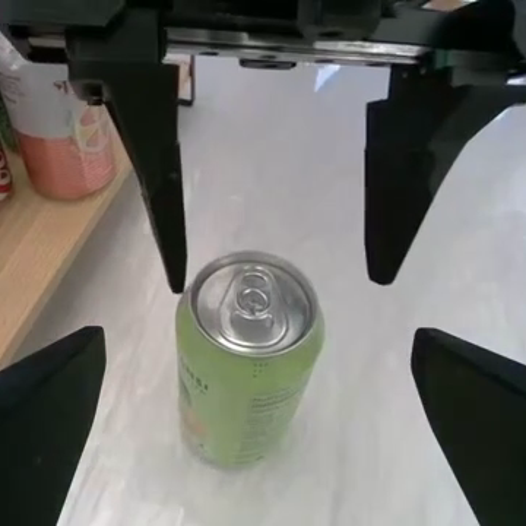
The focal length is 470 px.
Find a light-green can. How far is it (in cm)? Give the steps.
Pixel: (249, 364)
Endpoints: (177, 359), (316, 359)
Size in pixels = 316 − 177 = 139 px
Real size ≈ 5.6 cm
Depth = focal length × real size ÷ size in pixels = 470 × 5.6 ÷ 139 = 18.9 cm
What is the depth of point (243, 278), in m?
0.198
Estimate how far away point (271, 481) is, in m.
0.263
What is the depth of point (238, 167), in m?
0.446
